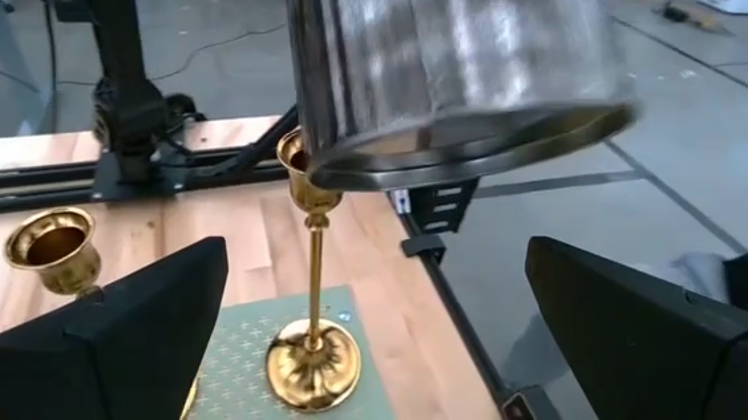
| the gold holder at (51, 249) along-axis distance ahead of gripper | 64mm |
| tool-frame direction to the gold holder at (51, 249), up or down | down |
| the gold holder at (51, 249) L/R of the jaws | left |
